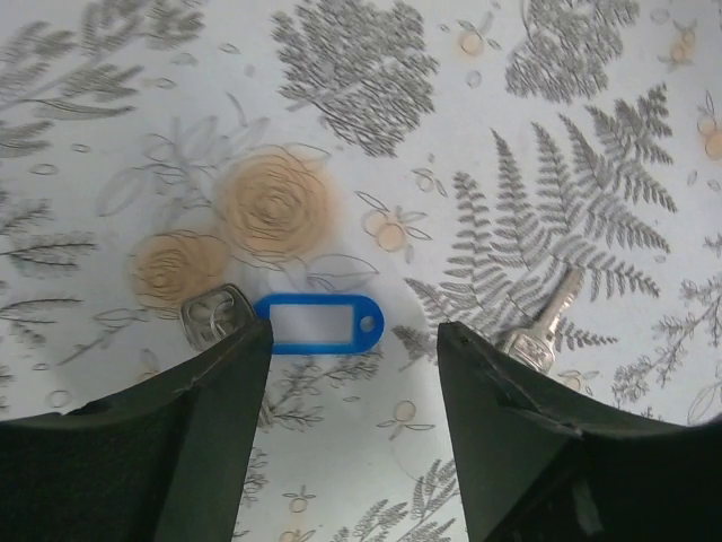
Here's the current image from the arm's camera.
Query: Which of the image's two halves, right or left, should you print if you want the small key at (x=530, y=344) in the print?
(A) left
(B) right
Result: (B)
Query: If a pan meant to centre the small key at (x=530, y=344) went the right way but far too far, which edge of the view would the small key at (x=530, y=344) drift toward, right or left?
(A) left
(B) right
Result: (A)
